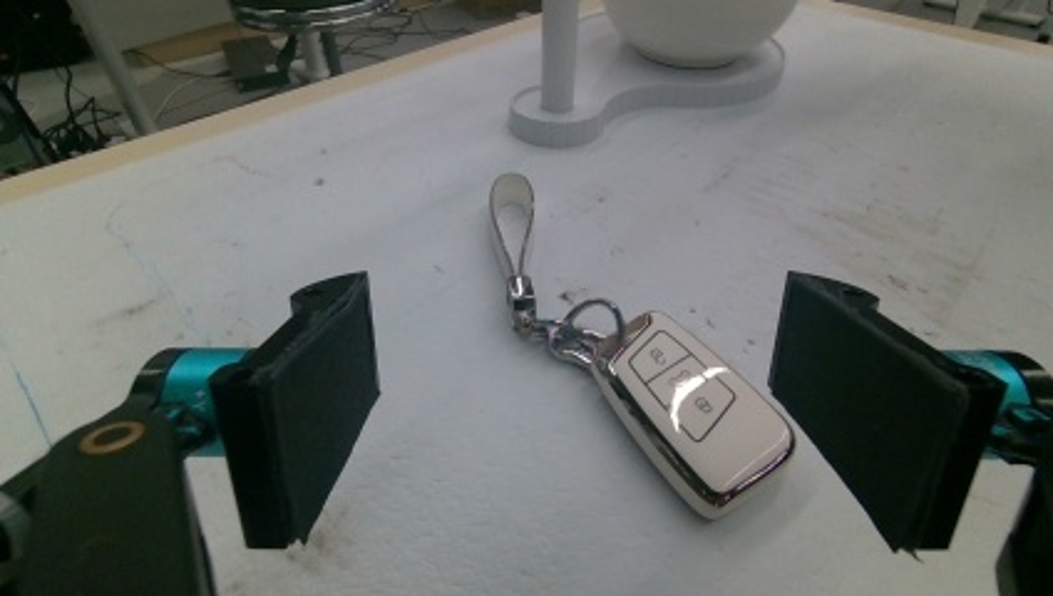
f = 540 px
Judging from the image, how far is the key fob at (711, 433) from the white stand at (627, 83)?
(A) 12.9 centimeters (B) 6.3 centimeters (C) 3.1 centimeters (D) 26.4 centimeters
D
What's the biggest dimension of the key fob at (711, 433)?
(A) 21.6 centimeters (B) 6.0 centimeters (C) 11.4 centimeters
B
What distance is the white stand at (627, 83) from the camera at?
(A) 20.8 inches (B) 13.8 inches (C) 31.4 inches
B
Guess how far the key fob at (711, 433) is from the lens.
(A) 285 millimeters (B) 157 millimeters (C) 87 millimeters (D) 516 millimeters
B
